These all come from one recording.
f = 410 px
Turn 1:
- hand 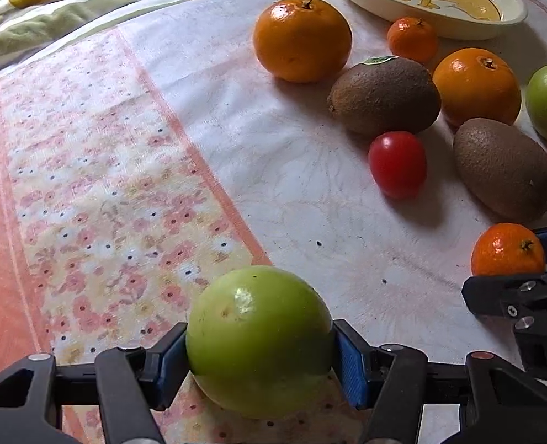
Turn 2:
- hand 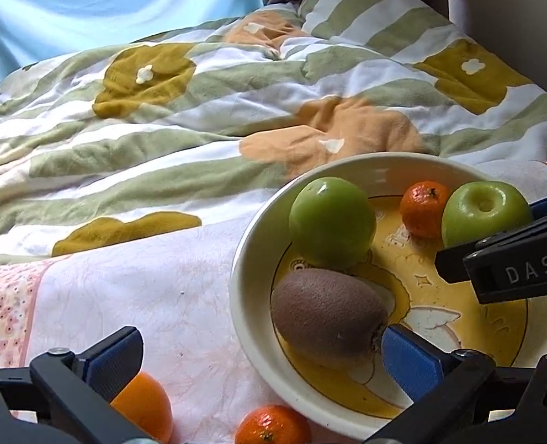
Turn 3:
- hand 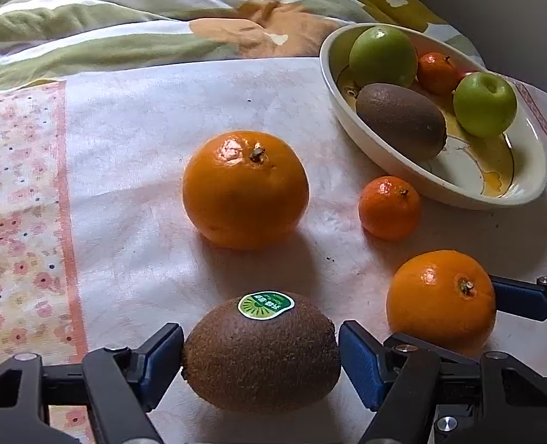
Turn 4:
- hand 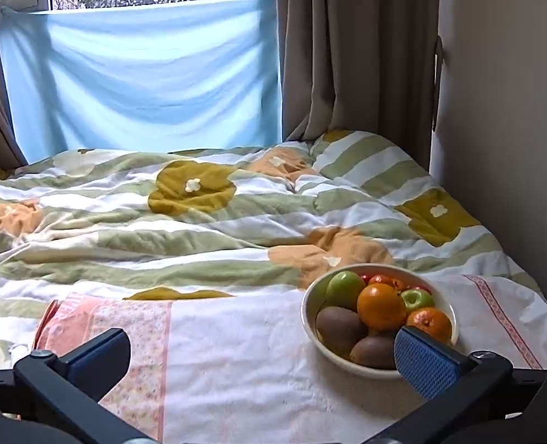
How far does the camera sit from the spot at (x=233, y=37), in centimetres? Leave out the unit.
152.0
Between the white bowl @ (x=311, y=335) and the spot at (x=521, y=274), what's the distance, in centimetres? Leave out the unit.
63.9
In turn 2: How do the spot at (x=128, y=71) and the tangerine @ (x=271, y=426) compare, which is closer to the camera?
tangerine @ (x=271, y=426)
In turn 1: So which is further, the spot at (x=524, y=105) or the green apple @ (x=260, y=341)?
spot at (x=524, y=105)
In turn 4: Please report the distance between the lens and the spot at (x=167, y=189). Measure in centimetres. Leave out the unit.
117.2
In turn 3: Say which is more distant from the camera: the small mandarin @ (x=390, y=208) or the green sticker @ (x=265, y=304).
small mandarin
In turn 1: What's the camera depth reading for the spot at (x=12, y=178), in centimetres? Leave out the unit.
21.3
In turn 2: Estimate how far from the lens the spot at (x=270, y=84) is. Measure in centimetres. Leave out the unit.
73.1
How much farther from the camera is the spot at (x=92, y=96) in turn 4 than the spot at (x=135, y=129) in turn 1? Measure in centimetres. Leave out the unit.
129.6
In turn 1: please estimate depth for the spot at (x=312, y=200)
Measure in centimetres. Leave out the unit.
20.9
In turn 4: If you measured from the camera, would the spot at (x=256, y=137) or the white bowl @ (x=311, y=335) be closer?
white bowl @ (x=311, y=335)
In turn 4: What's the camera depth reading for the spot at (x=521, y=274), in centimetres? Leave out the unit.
81.6
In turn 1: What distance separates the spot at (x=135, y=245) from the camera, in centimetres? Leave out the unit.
19.2
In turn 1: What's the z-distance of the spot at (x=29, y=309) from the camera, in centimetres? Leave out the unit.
17.1
